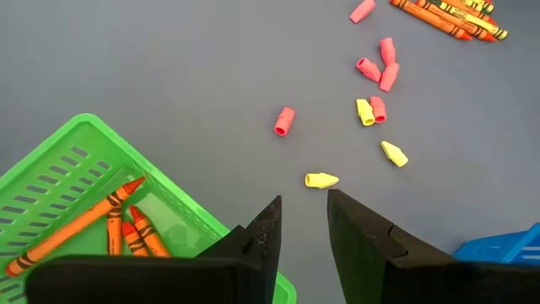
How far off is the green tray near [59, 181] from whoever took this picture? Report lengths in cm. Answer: Depth: 15.6 cm.
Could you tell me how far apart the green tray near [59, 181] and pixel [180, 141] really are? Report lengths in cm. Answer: Best guess: 7.8 cm.
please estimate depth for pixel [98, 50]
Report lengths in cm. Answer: I'd estimate 21.0 cm.
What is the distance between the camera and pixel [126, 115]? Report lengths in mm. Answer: 203 mm from the camera.
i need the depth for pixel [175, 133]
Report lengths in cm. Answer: Close to 20.6 cm.
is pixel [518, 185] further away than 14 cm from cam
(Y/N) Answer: Y
